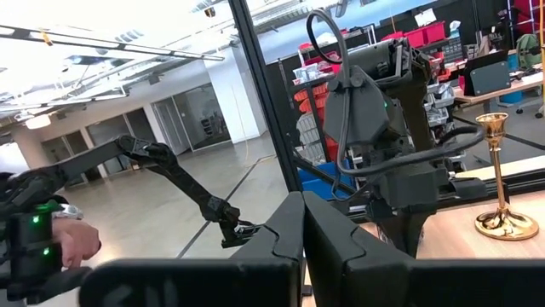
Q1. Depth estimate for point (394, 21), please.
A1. 463.1 centimetres

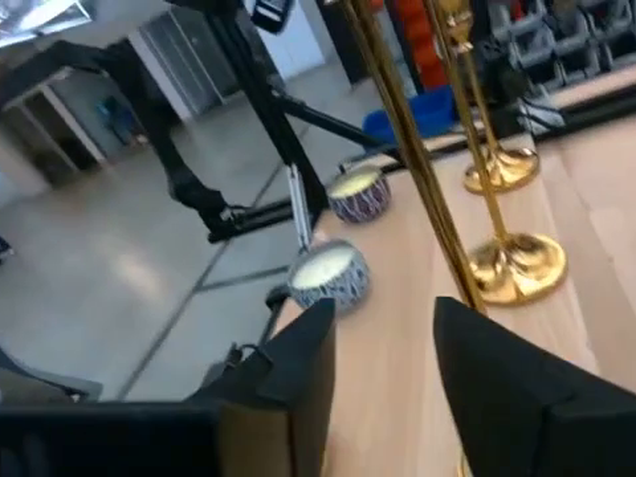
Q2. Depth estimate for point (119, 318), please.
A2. 298.5 centimetres

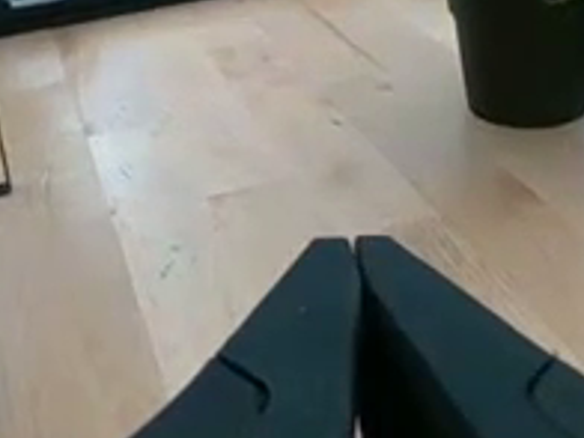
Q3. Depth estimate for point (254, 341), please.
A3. 7.9 centimetres

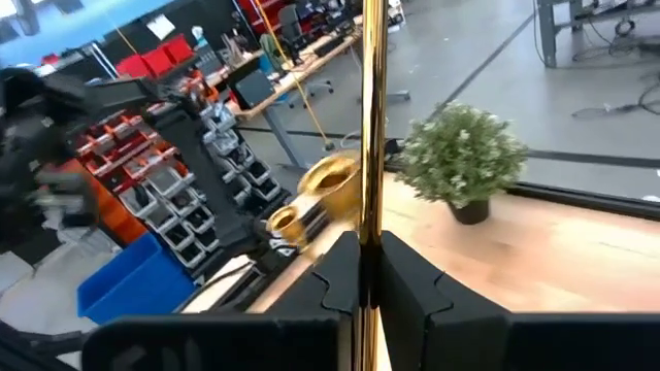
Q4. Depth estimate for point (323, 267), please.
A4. 7.7 centimetres

